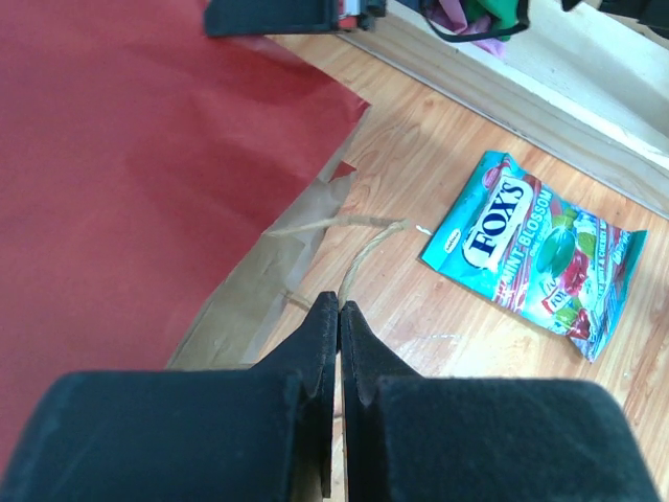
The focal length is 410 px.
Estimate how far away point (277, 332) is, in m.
0.31
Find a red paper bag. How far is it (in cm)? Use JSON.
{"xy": [159, 141], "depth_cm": 20.9}
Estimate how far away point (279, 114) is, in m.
0.23
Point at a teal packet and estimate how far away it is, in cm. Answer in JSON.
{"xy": [512, 241], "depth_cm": 34.9}
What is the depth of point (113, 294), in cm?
18.7
